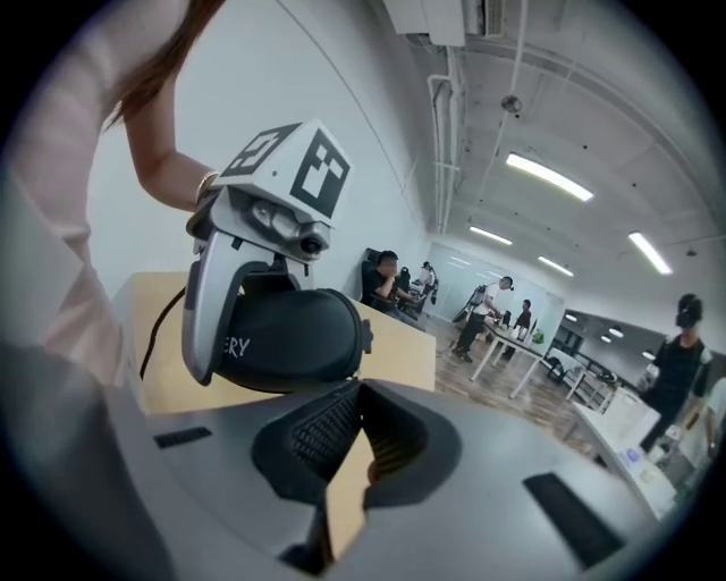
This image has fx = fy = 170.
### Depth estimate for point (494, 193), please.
3.22 m.

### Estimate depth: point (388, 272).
1.82 m.

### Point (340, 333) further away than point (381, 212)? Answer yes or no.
No.

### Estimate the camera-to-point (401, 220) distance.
2.67 m.

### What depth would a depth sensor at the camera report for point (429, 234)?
5.12 m.

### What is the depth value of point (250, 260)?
0.12 m.

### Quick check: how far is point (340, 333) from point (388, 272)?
1.75 m.

